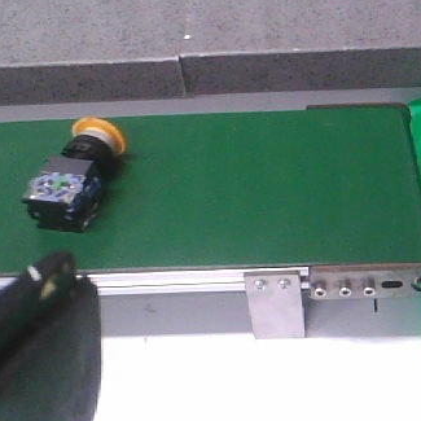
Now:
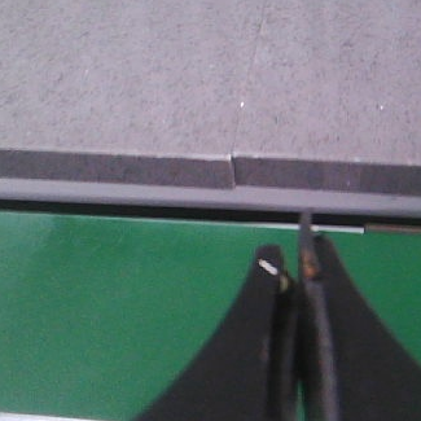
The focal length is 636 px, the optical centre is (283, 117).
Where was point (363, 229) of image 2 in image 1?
[304, 108]
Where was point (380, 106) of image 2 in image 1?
[316, 11]
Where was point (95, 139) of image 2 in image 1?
[48, 54]
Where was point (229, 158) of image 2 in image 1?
[177, 59]
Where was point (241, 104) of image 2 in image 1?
[187, 19]
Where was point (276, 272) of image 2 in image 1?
on the gripper
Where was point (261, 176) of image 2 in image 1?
[208, 77]
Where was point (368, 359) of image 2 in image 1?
on the gripper
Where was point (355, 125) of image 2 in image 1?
[293, 25]
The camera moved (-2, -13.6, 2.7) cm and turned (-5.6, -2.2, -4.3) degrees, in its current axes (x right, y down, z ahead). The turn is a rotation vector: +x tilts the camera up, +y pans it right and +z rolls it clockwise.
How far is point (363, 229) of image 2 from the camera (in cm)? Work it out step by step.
Match in image 1: (304, 108)
Lens distortion: small
Corrected for the turn = (304, 108) rotated by (5.6, 2.2, 4.3) degrees = (332, 48)
Parallax in y = 48 - 229 = -181 px
Pixels from centre = 48 - 117 = -69 px
Depth = (focal length * move down - pixels from centre * move ahead) / parallax = (636 * (-13.6) - (-69) * 2.7) / (-181) = (-8649.6 - (-186.3)) / (-181) = -8463.3 / (-181) = 46.8 cm
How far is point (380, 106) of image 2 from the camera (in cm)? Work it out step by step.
Match in image 1: (316, 11)
Lens distortion: small
Corrected for the turn = (316, 11) rotated by (5.6, 2.2, 4.3) degrees = (352, -51)
Parallax in y = -51 - 106 = -157 px
Pixels from centre = -51 - 117 = -168 px
Depth = (focal length * move down - pixels from centre * move ahead) / parallax = (636 * (-13.6) - (-168) * 2.7) / (-157) = (-8649.6 - (-453.6)) / (-157) = -8196 / (-157) = 52.2 cm
